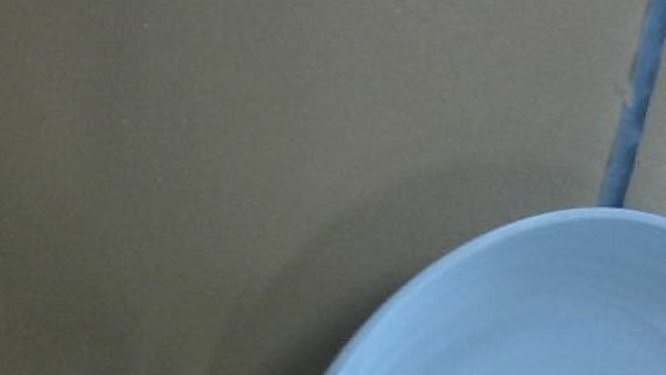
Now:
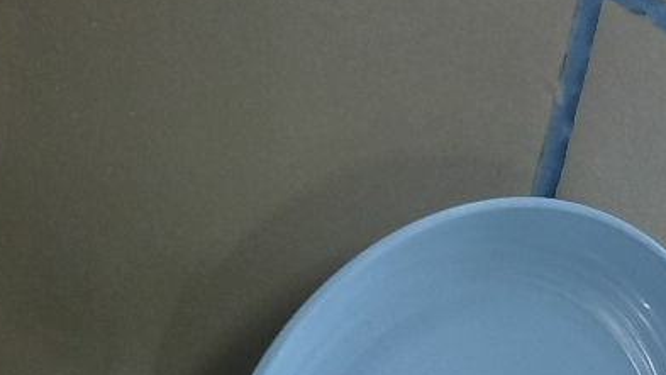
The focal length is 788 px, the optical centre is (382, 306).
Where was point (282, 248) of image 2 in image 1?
[337, 261]
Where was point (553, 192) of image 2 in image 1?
[620, 201]
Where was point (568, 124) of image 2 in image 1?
[637, 128]
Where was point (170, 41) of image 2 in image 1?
[224, 42]
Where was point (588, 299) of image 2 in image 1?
[656, 315]
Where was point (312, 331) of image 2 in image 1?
[372, 352]
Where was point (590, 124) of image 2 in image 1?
[660, 128]
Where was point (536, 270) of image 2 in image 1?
[603, 285]
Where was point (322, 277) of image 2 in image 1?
[379, 292]
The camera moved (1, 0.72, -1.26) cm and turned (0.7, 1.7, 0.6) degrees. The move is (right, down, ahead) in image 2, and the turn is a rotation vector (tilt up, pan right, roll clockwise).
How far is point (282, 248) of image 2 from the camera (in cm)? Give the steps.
Same point in image 1: (337, 261)
Lens distortion: small
Corrected for the turn = (337, 261) rotated by (-0.7, -1.7, -0.6) degrees = (313, 271)
Disparity in x = 313 − 282 = 31 px
Pixels from centre = 313 − 382 = -69 px
Depth = (focal length × move right − pixels from centre × move ahead) ÷ disparity = (788 × 1 − (-69) × (-1.26)) ÷ 31 = (788 − 86.94) ÷ 31 = 701.06 ÷ 31 = 22.6 cm
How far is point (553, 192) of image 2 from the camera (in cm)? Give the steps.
Same point in image 1: (620, 201)
Lens distortion: small
Corrected for the turn = (620, 201) rotated by (-0.7, -1.7, -0.6) degrees = (593, 209)
Disparity in x = 593 − 553 = 40 px
Pixels from centre = 593 − 382 = 211 px
Depth = (focal length × move right − pixels from centre × move ahead) ÷ disparity = (788 × 1 − 211 × (-1.26)) ÷ 40 = (788 − (-265.86)) ÷ 40 = 1053.86 ÷ 40 = 26.3 cm
